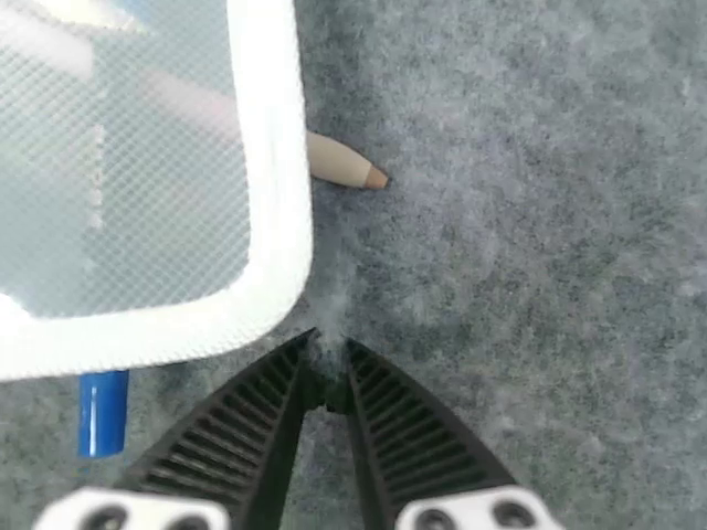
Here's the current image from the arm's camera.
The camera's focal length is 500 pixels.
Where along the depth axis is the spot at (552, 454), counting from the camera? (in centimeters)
13.8 cm.
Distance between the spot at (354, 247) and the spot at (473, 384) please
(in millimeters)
50 mm.
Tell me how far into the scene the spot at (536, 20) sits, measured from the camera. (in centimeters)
14.9 cm.
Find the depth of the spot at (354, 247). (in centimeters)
13.7 cm.
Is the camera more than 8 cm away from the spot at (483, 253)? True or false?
True.
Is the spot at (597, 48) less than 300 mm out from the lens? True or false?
True.
